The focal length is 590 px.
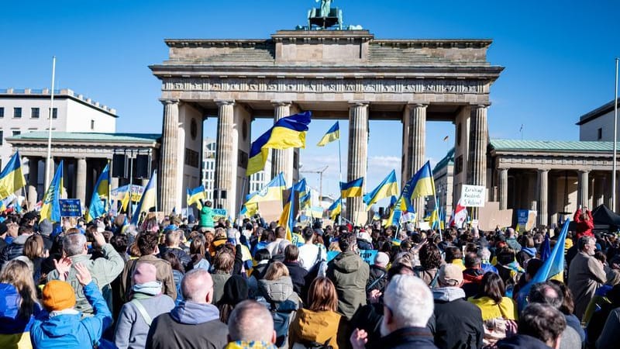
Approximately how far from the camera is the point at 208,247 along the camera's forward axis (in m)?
12.0

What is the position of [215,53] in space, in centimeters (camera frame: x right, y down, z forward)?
(-823, -1051, 5119)

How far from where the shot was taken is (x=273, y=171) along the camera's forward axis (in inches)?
1977

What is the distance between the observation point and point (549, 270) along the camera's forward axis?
8.02 metres

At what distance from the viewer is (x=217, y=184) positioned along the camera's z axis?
50.7 m

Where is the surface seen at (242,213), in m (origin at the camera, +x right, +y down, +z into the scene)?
(-2.78, 1.62, 24.50)

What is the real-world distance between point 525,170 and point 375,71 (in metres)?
17.5

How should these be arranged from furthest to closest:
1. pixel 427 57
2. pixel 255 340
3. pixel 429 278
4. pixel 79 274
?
pixel 427 57
pixel 429 278
pixel 79 274
pixel 255 340

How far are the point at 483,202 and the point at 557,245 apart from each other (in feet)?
48.5

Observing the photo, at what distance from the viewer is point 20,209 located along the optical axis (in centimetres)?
3350

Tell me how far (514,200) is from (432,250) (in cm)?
5588

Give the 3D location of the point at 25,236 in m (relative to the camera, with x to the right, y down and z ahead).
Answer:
(-5.06, 1.10, 10.53)

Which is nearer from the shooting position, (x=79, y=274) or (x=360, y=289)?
(x=79, y=274)

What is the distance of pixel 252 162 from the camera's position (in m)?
21.3

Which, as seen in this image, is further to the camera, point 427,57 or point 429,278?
point 427,57

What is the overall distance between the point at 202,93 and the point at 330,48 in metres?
11.5

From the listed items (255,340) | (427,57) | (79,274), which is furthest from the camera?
(427,57)

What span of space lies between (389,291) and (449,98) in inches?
1820

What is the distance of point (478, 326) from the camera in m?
5.54

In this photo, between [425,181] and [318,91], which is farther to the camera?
[318,91]

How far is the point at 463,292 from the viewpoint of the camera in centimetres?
584

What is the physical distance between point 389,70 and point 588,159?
63.1 ft

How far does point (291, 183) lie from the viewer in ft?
168
